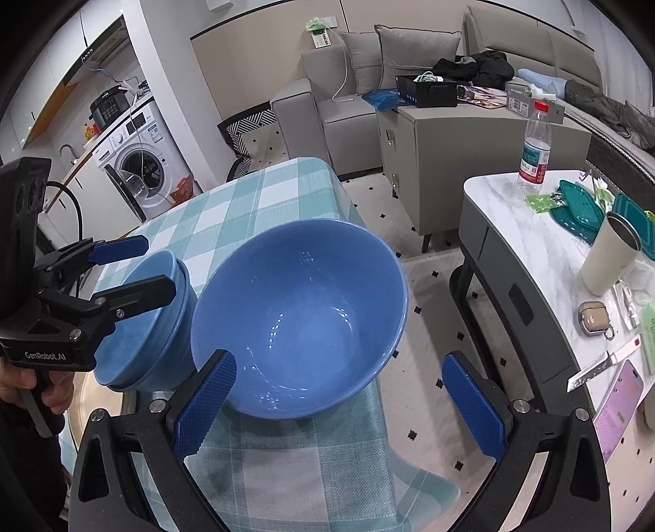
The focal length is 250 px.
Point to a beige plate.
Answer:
[88, 403]

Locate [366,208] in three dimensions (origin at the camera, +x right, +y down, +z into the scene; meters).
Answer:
(0.116, -0.324, 1.058)

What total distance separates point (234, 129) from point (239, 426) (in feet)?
6.40

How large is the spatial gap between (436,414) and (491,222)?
0.47 metres

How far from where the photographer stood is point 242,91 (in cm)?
130.1

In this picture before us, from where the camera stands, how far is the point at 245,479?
168 millimetres

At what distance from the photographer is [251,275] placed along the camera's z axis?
0.23m

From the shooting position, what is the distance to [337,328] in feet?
0.74

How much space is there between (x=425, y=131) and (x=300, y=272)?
476 mm

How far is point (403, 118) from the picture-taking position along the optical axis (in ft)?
1.71

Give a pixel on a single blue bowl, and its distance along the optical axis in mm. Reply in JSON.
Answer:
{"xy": [303, 315], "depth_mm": 239}

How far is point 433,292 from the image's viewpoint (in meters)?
0.75

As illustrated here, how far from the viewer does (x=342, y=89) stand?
1.24 metres

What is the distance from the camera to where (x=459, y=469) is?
0.44 m

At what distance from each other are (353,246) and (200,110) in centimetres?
166.6

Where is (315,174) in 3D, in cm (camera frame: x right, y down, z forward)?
(-4.7, -21.0, 45.1)

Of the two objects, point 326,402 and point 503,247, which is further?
point 503,247

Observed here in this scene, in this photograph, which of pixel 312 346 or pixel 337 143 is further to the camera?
pixel 337 143

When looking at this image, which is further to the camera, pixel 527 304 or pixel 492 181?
pixel 492 181
